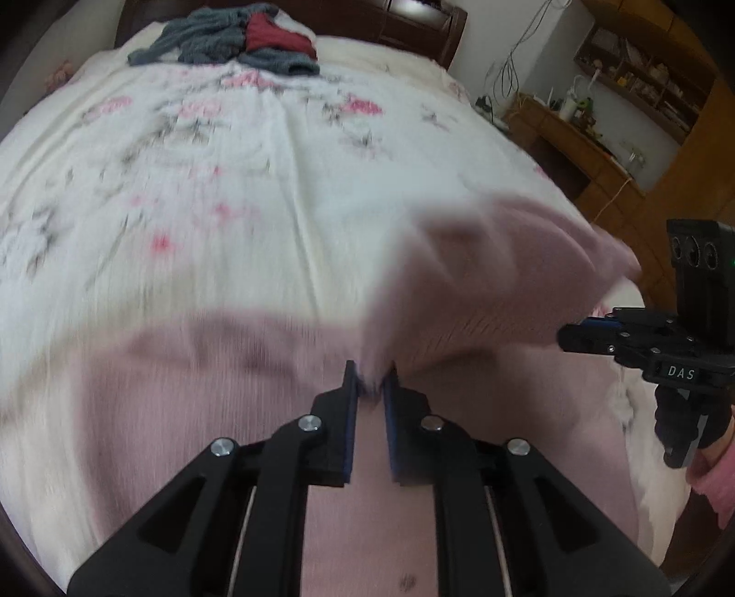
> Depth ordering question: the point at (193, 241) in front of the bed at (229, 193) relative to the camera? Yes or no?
yes
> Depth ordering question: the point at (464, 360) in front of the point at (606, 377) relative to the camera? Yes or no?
yes
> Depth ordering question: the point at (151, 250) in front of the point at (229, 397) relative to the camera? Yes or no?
no
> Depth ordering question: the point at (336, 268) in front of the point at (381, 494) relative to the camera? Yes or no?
no
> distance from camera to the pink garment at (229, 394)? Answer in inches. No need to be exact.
6 in
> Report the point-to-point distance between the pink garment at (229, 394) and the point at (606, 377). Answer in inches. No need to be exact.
15 in
